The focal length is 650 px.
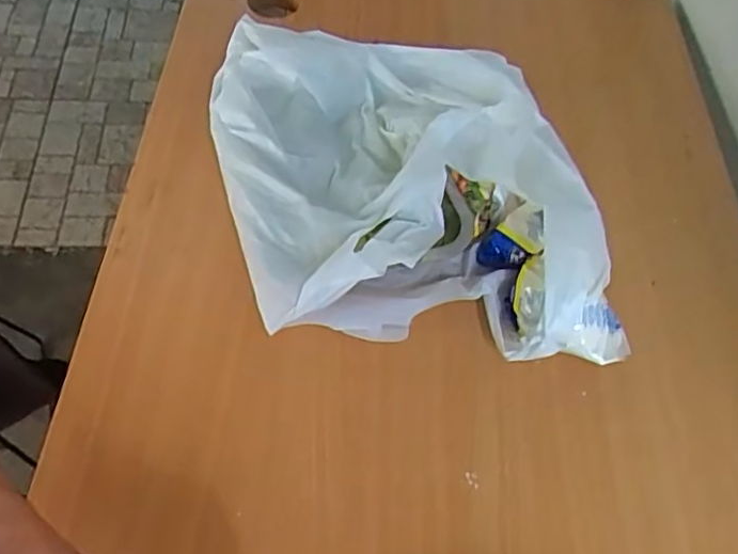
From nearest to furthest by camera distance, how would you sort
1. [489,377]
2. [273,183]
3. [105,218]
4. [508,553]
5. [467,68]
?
[508,553] → [489,377] → [273,183] → [467,68] → [105,218]

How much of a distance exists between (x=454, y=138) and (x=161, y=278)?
28.8 centimetres

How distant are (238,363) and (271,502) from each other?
0.107m

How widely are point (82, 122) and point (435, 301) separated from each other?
1.703 m

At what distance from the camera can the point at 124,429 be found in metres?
0.479

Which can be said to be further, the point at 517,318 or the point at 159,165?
the point at 159,165

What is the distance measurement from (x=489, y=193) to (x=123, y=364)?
13.41 inches

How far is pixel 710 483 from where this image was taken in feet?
1.676

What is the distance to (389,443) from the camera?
1.597 ft

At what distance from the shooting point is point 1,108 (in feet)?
6.402

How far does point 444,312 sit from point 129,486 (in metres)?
0.274

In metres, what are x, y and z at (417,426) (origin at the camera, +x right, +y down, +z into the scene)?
(0.037, 0.114, 0.490)

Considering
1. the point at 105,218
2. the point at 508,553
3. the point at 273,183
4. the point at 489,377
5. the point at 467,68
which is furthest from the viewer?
the point at 105,218

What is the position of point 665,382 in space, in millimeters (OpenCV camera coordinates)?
(255, 91, 552)

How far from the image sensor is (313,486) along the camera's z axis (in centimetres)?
47.5

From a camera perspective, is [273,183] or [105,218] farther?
[105,218]

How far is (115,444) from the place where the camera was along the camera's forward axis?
474 mm

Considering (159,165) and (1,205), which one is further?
(1,205)

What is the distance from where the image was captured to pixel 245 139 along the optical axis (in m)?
0.587

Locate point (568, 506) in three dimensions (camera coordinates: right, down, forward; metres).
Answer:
(0.147, 0.168, 0.472)

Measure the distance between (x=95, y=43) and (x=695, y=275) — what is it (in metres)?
2.055

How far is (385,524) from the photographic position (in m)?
0.464

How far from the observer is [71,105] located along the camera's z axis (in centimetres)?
194.9
